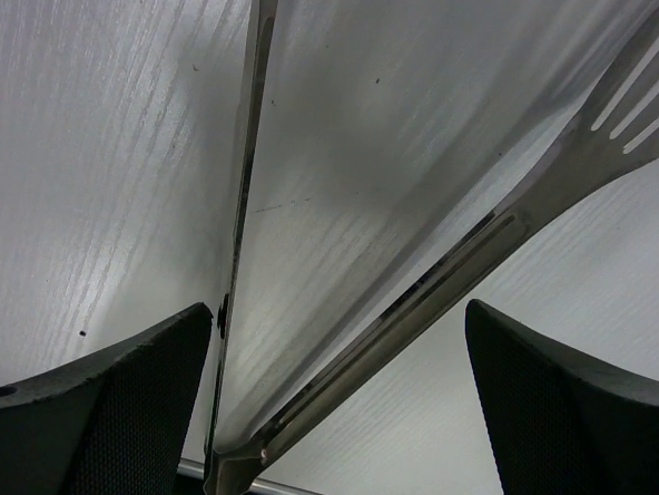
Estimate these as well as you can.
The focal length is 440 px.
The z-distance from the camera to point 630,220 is 0.16 metres.
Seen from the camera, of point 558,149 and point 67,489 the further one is point 558,149.
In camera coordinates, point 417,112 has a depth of 0.13 metres.
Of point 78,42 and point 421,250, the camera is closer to point 78,42.
